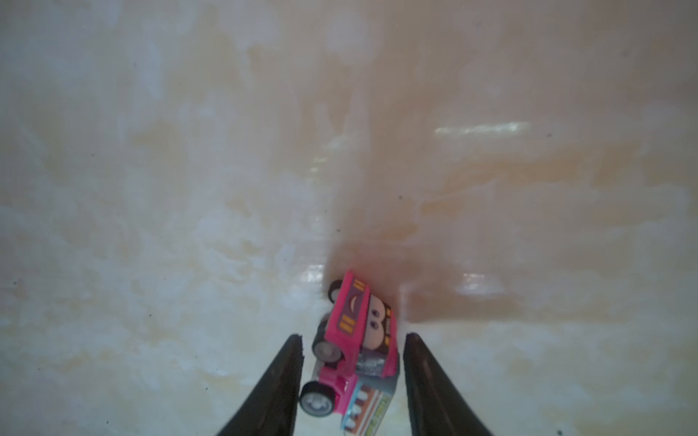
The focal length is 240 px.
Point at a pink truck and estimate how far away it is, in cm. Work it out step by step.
Location: (350, 388)
Opposite edges: (312, 343), (398, 364)
Size in pixels = sqrt((398 - 312)**2 + (364 - 343)**2) = 89 px
Physical size ~ 3.3 cm
Depth = focal length * physical size / size in pixels = 240 * 3.3 / 89 = 8.9 cm
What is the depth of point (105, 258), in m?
0.13
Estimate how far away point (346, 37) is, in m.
0.07
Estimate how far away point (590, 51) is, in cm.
6.5
